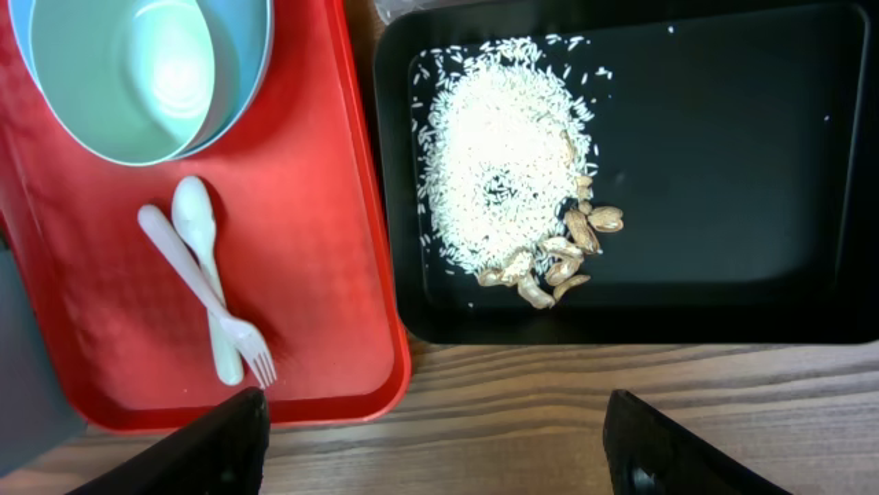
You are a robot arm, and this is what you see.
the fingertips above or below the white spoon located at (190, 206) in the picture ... below
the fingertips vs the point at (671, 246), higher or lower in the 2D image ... lower
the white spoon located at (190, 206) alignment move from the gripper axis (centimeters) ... 17.5 left, then 3.3 down
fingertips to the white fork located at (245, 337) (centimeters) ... 27.1
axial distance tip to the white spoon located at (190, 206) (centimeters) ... 22.3
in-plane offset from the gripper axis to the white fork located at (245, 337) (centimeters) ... 14.1 left, then 12.4 down
